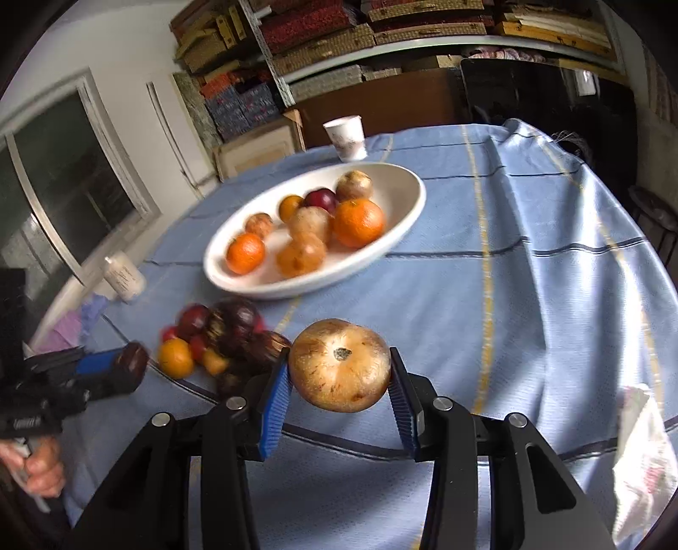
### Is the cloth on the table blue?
Yes, it is.

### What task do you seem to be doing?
You seem to be picking up and sorting fruit and vegetables on a table, perhaps moving them to or from a dish.

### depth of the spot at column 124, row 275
34.8 cm

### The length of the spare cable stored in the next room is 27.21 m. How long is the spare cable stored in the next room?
The spare cable is 27.21 m long.

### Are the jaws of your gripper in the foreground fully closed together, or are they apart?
They are open, spread apart around a round, brownish item.

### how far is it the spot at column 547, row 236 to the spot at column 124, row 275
60.1 cm

